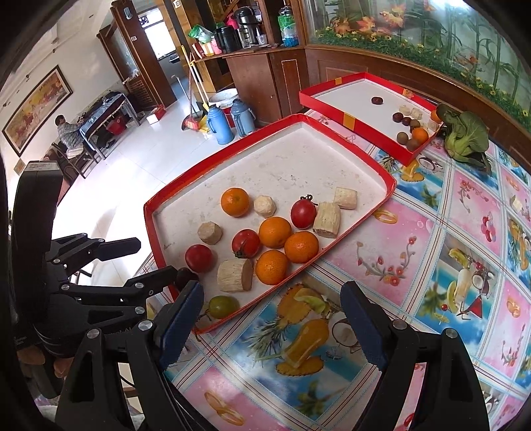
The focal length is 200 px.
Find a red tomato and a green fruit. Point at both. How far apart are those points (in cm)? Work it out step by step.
Red tomato: pixel (246, 244), depth ≈ 21.2 cm
Green fruit: pixel (222, 306), depth ≈ 19.2 cm
Offset across the image ≈ 6.6 cm
Depth offset = 21.2 - 19.2 = 2.0 cm
Total distance = √(offset across the image² + depth offset²) = √(6.6² + 2.0²) = 6.9 cm
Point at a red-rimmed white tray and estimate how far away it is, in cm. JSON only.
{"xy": [294, 157], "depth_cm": 29.5}
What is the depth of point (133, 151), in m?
2.124
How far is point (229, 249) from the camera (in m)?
0.240
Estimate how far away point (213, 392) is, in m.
0.163
